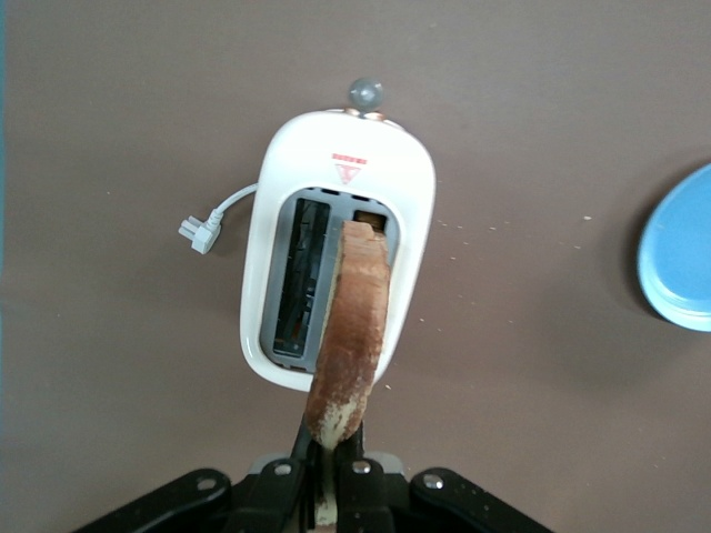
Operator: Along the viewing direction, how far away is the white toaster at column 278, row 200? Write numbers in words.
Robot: twelve inches
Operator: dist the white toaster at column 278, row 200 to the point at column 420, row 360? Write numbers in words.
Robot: twelve inches
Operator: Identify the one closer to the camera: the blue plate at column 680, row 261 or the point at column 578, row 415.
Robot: the blue plate at column 680, row 261
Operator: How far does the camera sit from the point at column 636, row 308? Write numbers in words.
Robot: twenty inches
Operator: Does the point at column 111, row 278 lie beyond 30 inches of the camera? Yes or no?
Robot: no
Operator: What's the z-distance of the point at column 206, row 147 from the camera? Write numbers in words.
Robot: eighteen inches
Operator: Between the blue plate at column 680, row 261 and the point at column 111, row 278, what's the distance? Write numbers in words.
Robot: twenty-five inches
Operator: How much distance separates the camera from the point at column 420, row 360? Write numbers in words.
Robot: twenty-one inches
